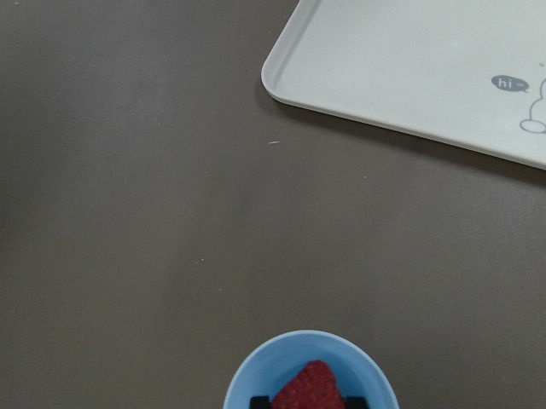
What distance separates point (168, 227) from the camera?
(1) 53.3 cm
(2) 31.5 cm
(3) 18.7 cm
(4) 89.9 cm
2

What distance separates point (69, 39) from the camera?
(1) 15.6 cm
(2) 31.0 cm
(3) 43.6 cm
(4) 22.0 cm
3

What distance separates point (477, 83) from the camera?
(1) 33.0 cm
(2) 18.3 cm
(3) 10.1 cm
1

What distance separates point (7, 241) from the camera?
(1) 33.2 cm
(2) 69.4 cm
1

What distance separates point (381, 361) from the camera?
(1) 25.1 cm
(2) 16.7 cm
1

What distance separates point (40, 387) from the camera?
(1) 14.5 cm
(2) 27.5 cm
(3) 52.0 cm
2

